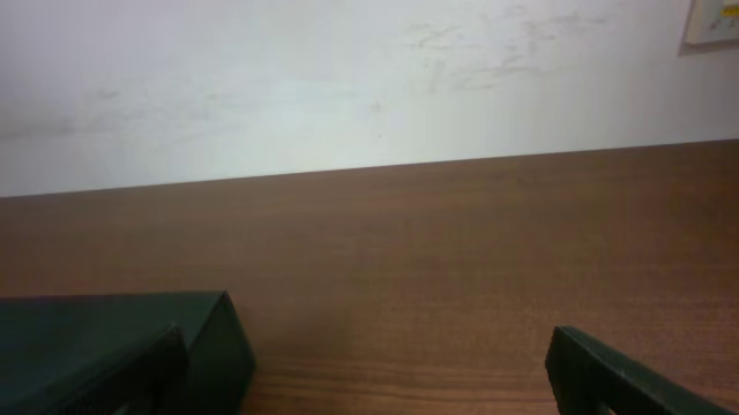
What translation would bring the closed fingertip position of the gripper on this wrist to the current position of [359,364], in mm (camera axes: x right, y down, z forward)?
(-5, 91, 200)

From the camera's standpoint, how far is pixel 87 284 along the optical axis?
0.457 meters

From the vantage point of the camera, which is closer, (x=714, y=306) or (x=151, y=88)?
(x=714, y=306)

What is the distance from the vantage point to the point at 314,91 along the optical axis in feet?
1.963

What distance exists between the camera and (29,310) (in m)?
0.283

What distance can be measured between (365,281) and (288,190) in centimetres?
28.2

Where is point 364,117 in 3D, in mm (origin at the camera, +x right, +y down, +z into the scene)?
(-3, -145, 609)

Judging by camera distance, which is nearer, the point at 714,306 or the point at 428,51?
the point at 714,306

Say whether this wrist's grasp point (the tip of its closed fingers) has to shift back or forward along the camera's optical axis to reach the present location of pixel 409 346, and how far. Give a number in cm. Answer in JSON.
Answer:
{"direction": "forward", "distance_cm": 20.9}

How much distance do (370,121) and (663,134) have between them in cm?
44.5

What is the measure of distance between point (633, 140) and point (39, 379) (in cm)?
72.6

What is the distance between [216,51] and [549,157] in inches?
21.50

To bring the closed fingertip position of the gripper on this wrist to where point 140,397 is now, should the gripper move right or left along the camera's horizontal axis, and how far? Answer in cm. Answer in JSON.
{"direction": "left", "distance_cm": 4.8}

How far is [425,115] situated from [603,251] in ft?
1.073

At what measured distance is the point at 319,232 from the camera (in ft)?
1.588

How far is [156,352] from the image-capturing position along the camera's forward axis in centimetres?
8.2

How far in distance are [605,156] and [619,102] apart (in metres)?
0.080

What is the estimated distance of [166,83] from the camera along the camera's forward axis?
62.0 centimetres

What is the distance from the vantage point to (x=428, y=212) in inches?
19.16

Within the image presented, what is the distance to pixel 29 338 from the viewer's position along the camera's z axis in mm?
255

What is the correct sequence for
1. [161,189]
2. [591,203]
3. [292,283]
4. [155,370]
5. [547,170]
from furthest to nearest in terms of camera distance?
[161,189] → [547,170] → [591,203] → [292,283] → [155,370]

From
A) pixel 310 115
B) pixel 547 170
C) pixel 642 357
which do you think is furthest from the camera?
pixel 310 115

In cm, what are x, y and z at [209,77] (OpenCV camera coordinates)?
(-25.5, -20.9, 60.7)

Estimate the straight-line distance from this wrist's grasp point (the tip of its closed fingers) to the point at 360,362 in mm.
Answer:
220

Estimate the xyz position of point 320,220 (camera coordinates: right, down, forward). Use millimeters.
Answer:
(-62, 20, 512)

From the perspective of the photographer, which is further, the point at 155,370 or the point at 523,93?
the point at 523,93

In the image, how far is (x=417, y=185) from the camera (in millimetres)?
560
